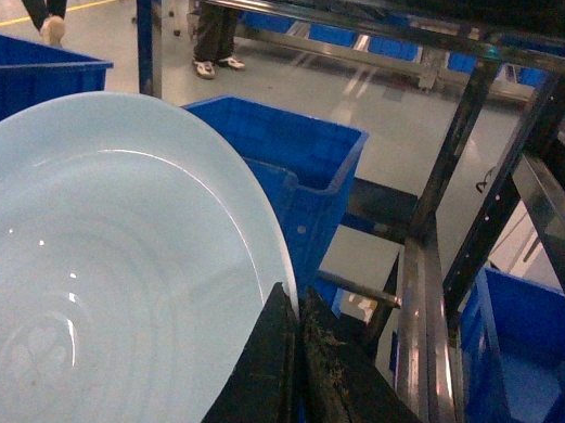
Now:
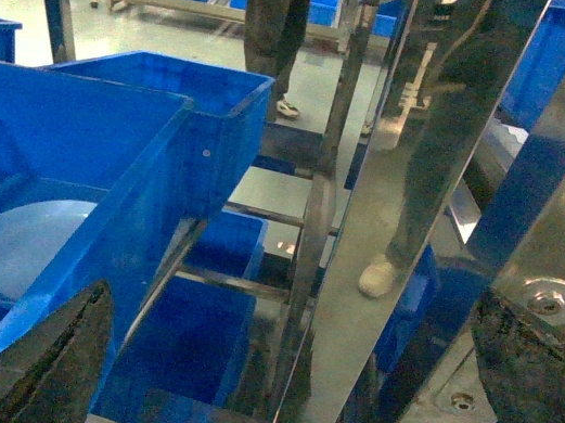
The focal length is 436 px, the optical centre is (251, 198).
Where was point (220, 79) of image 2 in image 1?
[308, 129]
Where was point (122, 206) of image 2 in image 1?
hidden
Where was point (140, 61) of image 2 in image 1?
[226, 106]
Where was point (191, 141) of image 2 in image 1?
[286, 217]
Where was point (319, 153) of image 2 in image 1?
[411, 216]
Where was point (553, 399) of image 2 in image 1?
on the gripper
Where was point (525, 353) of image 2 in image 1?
on the gripper
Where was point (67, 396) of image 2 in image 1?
on the gripper
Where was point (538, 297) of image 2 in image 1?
out of view
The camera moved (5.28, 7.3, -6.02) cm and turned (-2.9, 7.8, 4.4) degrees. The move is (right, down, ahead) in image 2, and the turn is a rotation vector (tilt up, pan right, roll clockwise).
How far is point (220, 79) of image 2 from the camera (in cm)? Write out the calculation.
Same point in image 1: (308, 129)
Lens distortion: small
Without the rotation = (308, 129) rotated by (2.9, -7.8, -4.4) degrees = (242, 105)
Parallax in y = 105 - 79 = 26 px
Pixels from centre = 105 - 198 = -93 px
Depth = (focal length × move down - pixels from centre × move ahead) / parallax = (436 × 7.3 - (-93) × (-6.02)) / 26 = (3182.8 - 559.86) / 26 = 2622.94 / 26 = 100.9 cm
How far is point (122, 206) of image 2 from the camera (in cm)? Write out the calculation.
Same point in image 1: hidden, so can't triangulate
Estimated depth ≈ 33.4 cm
